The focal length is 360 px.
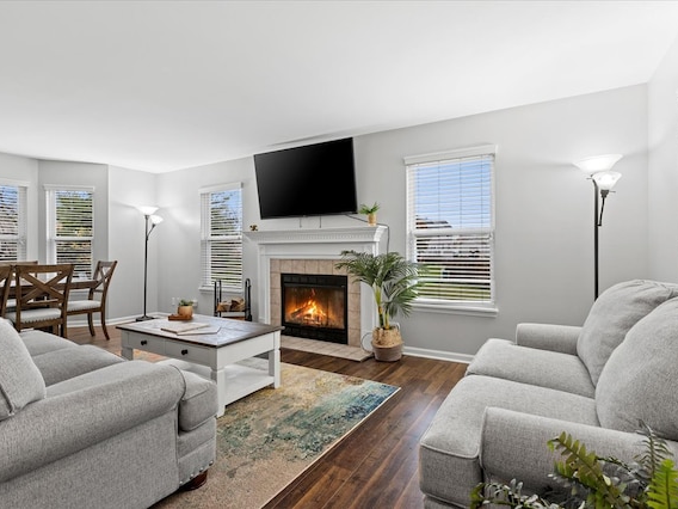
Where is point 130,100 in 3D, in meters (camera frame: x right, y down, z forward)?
(-1.90, -1.40, 3.40)

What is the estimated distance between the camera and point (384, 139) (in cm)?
408

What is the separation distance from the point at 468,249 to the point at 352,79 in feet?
6.40

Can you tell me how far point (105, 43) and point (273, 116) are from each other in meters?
1.54

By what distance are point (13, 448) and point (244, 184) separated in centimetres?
449

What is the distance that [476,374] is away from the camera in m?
1.89

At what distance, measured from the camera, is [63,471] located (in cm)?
125

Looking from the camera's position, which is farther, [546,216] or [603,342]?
[546,216]

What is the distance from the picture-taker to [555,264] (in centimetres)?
323

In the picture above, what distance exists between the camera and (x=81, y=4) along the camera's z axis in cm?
210

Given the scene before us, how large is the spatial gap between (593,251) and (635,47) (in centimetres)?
154

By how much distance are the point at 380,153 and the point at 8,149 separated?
4931mm

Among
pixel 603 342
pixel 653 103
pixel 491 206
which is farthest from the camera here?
pixel 491 206

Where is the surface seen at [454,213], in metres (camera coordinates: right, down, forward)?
(1.19, -0.42, 3.72)

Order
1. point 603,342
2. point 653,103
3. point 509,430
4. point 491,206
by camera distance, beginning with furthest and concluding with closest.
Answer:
point 491,206 > point 653,103 > point 603,342 > point 509,430

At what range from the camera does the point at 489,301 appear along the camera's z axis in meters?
3.53

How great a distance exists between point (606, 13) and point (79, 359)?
3.62 m

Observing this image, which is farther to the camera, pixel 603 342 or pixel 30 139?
pixel 30 139

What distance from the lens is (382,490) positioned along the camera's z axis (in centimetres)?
172

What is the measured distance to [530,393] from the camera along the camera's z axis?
61.5 inches

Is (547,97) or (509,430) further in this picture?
(547,97)

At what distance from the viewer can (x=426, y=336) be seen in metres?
3.85

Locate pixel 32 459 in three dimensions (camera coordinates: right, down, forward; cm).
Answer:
(-93, 62, 114)
